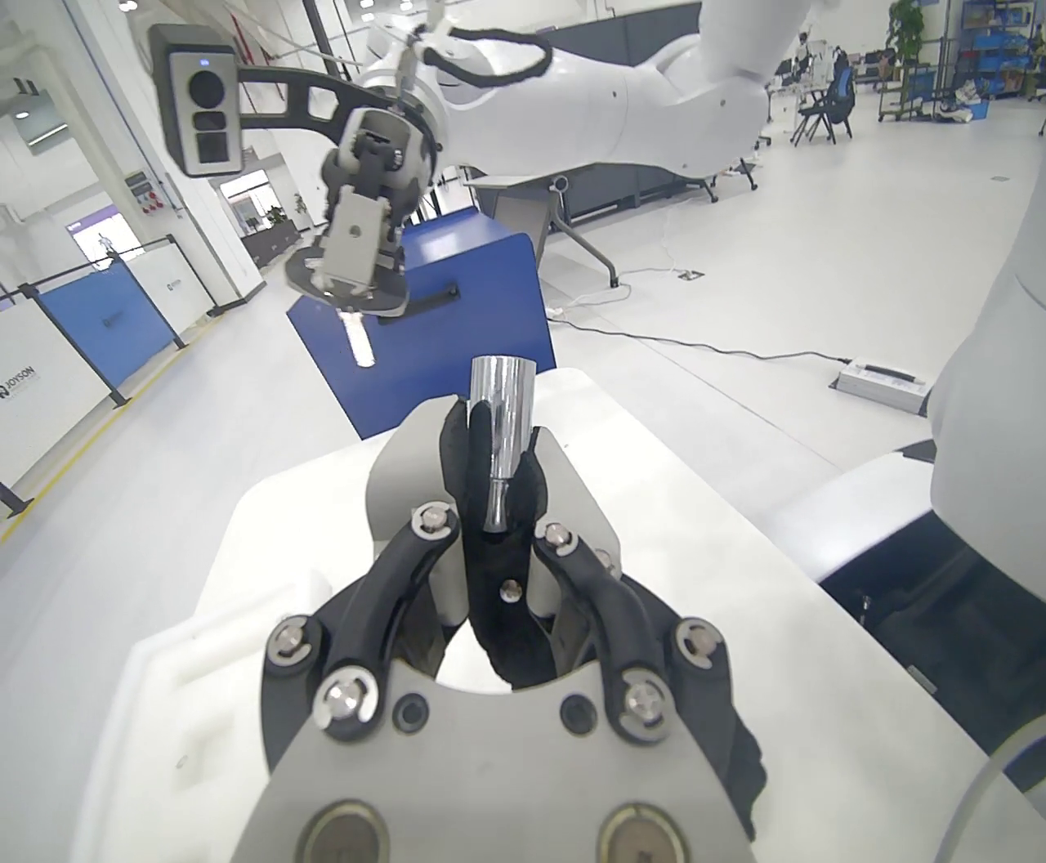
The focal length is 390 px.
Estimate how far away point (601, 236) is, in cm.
345.8
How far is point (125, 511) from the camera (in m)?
1.896
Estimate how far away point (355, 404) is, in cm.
69.7
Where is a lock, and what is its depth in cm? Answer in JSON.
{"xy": [500, 384], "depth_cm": 12.3}
